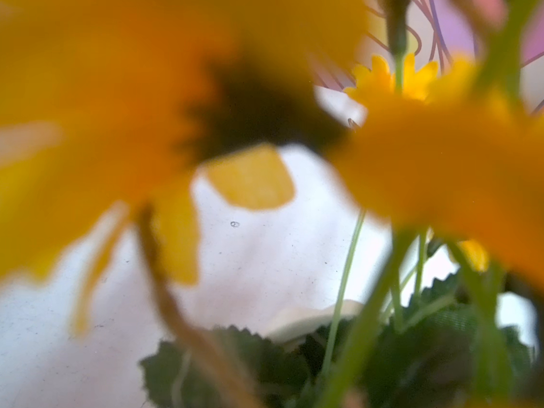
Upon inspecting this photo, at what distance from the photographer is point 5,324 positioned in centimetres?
18.1

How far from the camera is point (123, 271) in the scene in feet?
0.66

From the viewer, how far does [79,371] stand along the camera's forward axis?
0.532ft

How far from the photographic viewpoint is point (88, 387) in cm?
15.7

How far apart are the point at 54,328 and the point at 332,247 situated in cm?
14.8

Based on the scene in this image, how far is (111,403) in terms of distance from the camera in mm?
151

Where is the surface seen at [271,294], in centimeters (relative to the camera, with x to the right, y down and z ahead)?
(0.1, 4.9, 18.4)

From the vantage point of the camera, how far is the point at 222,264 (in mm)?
200

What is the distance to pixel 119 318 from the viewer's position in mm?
179

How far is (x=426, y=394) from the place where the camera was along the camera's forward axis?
0.08 metres

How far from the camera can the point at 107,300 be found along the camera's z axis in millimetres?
187

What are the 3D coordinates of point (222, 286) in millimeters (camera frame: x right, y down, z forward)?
(-26, 44, 189)

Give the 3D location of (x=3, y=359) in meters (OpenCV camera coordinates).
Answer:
(-0.117, 0.066, 0.169)
